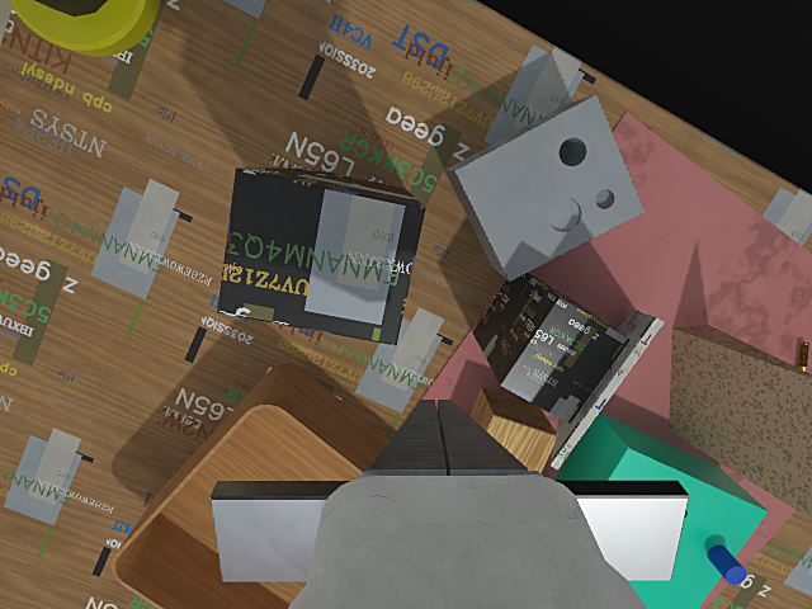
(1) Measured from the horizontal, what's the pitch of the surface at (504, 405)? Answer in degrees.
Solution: about 90°
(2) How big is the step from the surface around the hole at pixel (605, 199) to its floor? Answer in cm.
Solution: about 0.6 centimeters
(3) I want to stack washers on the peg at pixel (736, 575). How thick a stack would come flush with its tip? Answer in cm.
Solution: about 2.2 centimeters
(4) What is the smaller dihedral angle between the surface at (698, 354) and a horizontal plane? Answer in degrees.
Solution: about 77°
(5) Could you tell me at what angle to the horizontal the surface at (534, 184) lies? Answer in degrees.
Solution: about 0°
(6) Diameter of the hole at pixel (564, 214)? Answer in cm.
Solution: about 2.1 centimeters
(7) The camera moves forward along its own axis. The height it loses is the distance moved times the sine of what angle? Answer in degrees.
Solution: about 76°
